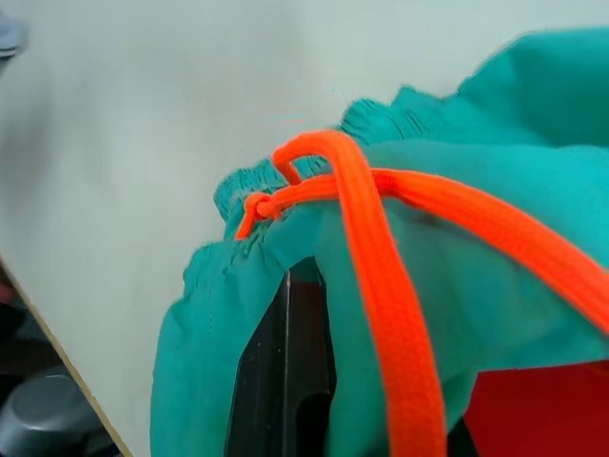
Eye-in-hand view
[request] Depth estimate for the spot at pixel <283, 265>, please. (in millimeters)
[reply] 108 millimeters.
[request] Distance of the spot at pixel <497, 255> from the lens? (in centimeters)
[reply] 6.2 centimeters.
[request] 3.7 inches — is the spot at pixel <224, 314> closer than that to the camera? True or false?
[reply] False.
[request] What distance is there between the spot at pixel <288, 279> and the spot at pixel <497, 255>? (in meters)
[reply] 0.038 meters.
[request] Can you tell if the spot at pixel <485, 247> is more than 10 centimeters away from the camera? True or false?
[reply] False.
